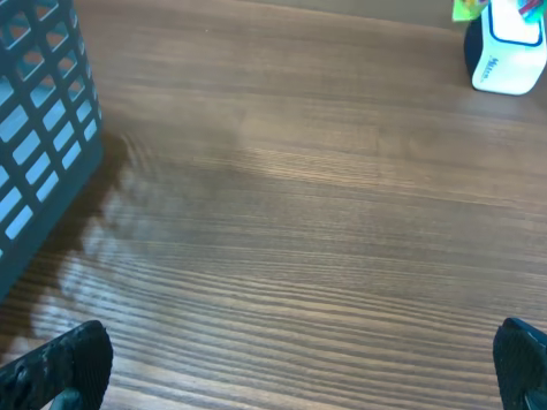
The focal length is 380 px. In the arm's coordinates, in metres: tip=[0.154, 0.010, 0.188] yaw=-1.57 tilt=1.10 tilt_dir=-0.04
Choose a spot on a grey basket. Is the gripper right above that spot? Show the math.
Grey basket: pixel (19, 114)
Going straight down, the gripper lands: below the picture
Error right in the picture ~ -0.188 m
Error up in the picture ~ 0.169 m
Picture right, in the arm's axes = (cos(yaw), sin(yaw)) = (cos(-1.57), sin(-1.57)) = (0.001, -1.000)
Picture up, in the arm's axes = (-sin(yaw), cos(yaw)) = (1.000, 0.001)
Move = error right * picture right + error up * picture up = -0.188 * (0.001, -1.000) + 0.169 * (1.000, 0.001) = (0.169, 0.188) m
New position = tip + move = (0.154, 0.010) + (0.169, 0.188) = (0.323, 0.198) m
Distance to move = sqrt(0.169**2 + 0.188**2) = 0.253 m
Lined up (within 0.02 m)? 0.253 >= 0.02, so no
